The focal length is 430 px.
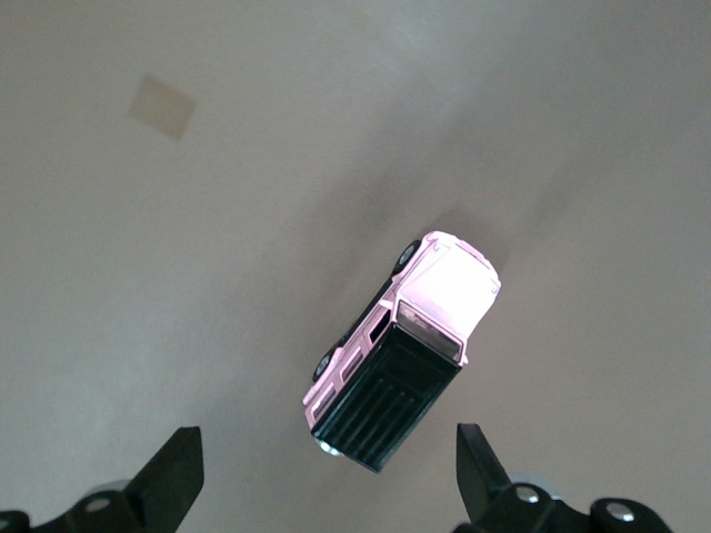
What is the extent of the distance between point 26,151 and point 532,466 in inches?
13.75

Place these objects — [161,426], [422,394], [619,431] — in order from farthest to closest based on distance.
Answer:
[619,431], [161,426], [422,394]

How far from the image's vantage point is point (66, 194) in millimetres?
227

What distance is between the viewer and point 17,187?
0.23m

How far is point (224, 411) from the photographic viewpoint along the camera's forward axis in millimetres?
258

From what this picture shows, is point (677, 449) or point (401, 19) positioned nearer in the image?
point (401, 19)

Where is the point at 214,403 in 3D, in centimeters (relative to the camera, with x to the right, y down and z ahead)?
(-8.6, 7.9, 25.7)

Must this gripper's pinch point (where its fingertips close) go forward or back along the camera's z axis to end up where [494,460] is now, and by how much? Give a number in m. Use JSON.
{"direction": "back", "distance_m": 0.041}

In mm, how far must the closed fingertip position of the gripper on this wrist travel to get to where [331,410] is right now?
48

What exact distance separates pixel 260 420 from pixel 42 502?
14.4 cm

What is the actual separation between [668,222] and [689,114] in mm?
60

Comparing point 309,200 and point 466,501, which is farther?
point 309,200

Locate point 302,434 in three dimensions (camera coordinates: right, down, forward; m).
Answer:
(-0.035, 0.101, 0.265)

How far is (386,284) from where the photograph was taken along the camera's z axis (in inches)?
9.69

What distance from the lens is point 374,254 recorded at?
245 millimetres

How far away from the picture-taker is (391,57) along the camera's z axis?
8.78 inches

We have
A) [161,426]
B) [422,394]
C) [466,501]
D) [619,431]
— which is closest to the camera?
[466,501]

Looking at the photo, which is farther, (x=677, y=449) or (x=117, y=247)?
(x=677, y=449)

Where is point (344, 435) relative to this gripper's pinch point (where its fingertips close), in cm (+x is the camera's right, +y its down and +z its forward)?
(0.3, 2.0, 5.0)

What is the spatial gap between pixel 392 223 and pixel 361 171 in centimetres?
3.4

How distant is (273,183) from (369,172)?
52mm

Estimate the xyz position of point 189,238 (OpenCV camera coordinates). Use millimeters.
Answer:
(-93, -18, 236)

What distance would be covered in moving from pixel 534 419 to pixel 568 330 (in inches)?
2.42

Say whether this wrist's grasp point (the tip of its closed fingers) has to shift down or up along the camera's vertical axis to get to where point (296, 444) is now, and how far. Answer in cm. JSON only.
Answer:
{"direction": "down", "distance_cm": 4.5}

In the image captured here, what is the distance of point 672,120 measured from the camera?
239mm

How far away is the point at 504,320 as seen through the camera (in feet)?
0.85

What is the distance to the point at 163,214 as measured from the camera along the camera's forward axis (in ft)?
0.76
